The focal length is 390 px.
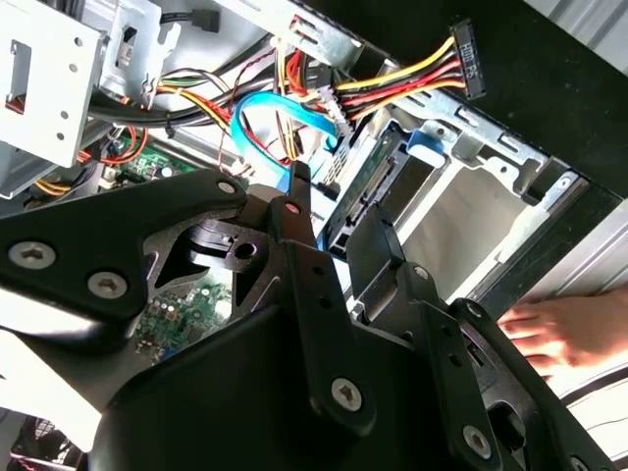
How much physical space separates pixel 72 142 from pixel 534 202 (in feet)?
0.656

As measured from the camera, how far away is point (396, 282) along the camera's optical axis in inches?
4.82

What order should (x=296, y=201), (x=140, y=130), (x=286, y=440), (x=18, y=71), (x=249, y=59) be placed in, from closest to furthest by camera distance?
(x=286, y=440)
(x=296, y=201)
(x=18, y=71)
(x=249, y=59)
(x=140, y=130)

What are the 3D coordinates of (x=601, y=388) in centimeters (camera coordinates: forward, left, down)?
(52.2, -39.3, 21.0)

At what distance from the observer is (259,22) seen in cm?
13.4

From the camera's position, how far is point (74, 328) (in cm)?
6.2

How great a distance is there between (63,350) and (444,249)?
0.800 feet

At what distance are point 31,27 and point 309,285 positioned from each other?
14.3cm

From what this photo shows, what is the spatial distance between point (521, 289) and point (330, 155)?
12.9 cm

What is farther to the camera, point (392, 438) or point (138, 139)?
point (138, 139)

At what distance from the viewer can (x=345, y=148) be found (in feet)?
0.709

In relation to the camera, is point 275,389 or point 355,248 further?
point 355,248

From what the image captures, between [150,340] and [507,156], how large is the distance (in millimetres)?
398

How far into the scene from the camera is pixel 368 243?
14.7 cm

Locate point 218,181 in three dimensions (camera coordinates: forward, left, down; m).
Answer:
(0.108, 0.026, -0.015)

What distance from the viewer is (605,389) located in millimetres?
523

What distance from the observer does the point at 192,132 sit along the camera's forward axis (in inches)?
12.49

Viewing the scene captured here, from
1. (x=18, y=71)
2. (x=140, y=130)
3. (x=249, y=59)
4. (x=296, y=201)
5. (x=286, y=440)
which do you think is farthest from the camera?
(x=140, y=130)

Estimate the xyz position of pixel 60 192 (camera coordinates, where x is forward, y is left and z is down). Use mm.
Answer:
(292, 192, -31)

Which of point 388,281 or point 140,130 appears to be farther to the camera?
point 140,130

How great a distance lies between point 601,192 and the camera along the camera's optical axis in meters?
0.162

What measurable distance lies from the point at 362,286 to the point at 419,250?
0.576 feet

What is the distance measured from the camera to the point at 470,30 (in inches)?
4.65
